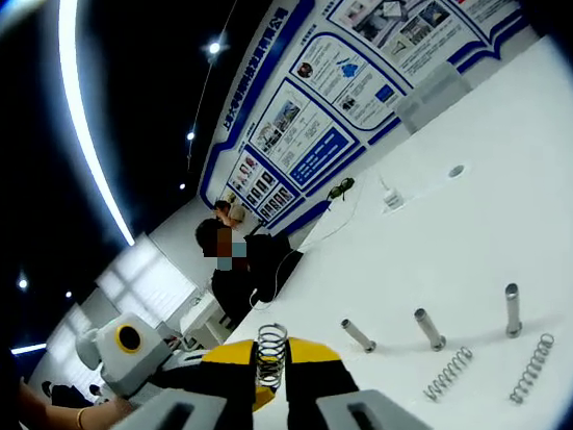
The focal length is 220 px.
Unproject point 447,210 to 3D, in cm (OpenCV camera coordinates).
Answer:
(27.3, -1.5, 29.7)

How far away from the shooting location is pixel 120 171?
2.507m

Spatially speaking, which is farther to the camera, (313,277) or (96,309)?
(96,309)

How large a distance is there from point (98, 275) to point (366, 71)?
5.578m

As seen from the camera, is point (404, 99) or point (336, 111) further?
point (336, 111)

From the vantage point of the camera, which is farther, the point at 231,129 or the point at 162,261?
the point at 162,261

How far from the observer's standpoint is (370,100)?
181.1 centimetres

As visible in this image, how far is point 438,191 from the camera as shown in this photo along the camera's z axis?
1.192ft

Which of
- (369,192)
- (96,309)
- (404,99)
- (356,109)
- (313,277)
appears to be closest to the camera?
(313,277)

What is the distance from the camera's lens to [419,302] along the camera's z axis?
215 millimetres

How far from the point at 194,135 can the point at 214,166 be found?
0.693 m

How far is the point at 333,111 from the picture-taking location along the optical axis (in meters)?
2.112

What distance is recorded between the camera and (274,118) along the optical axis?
2544 mm

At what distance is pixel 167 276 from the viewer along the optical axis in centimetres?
391.9

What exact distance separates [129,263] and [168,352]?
4783 millimetres

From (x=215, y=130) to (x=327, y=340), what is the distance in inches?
137.78

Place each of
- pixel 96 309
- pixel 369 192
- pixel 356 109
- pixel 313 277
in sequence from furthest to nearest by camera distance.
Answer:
1. pixel 96 309
2. pixel 356 109
3. pixel 369 192
4. pixel 313 277

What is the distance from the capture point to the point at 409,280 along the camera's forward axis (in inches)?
10.36

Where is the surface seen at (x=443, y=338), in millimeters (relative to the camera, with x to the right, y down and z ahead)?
(155, 113, 145)

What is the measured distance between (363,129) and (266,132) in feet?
4.169

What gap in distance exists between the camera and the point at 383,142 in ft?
6.680

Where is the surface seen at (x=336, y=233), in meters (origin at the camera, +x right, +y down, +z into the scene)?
(0.161, 0.058, 0.690)

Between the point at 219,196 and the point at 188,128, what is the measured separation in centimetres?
162.7
